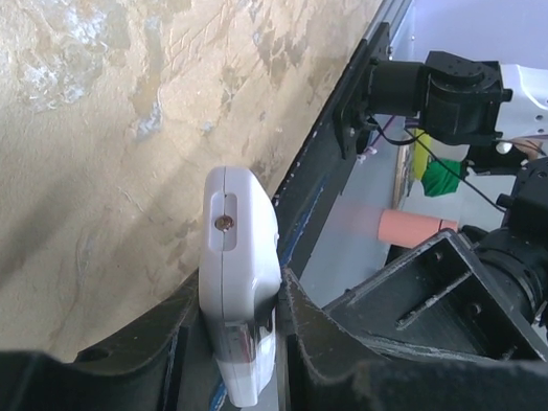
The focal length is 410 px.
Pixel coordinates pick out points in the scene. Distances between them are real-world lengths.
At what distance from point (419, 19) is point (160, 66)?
0.64m

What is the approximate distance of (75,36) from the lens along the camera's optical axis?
149mm

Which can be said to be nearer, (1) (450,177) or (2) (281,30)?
(2) (281,30)

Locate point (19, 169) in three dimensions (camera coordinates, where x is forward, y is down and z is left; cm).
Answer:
(14.0, -1.2, 8.9)

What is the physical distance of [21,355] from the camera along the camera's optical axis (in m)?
0.03

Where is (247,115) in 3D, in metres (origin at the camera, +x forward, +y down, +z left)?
(0.275, -0.061, 0.018)

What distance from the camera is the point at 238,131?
10.59 inches

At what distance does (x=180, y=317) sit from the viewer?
0.304 ft

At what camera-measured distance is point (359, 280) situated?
27.56 inches

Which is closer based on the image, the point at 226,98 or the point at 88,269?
the point at 88,269

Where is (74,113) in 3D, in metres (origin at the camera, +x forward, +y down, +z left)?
(0.155, -0.035, 0.077)

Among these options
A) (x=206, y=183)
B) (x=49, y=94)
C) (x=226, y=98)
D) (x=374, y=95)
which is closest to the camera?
(x=206, y=183)

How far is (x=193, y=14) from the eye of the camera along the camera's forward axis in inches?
8.11

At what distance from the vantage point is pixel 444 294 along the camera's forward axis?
19.5 centimetres

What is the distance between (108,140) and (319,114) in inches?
10.49

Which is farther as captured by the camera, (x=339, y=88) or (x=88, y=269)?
(x=339, y=88)

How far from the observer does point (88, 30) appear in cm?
15.3

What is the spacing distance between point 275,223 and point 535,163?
0.27 metres

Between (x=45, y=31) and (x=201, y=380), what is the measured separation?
12.6cm

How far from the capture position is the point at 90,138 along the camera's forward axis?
16.4 cm

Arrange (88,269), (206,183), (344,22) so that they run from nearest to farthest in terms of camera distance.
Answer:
(206,183) → (88,269) → (344,22)

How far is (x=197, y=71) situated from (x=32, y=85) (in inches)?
3.73

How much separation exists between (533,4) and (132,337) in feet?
2.47
